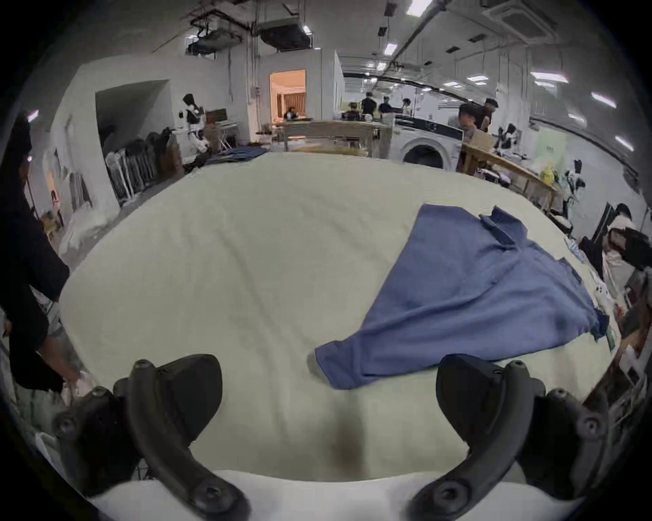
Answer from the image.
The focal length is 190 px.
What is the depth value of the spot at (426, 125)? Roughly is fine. 1054 millimeters
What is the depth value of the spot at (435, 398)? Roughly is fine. 139 millimeters
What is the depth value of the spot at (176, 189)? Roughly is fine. 536 millimeters
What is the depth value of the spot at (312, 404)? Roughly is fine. 139 millimeters
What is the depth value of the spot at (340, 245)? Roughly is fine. 305 millimeters
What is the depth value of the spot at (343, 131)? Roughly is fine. 1293 millimeters
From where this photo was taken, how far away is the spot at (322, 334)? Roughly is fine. 192 millimeters
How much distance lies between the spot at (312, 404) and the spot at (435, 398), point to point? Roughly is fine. 119 millimeters
